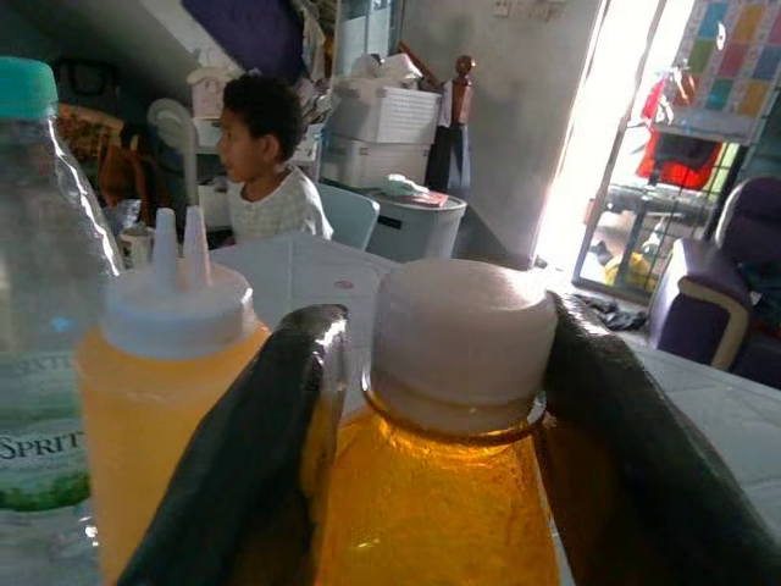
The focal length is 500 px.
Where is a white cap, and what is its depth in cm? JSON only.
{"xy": [465, 329], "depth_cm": 7.2}
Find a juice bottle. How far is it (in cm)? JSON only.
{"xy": [179, 330], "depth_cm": 12.5}
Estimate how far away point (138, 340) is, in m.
0.126
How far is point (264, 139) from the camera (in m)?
1.060
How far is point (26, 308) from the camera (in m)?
0.158
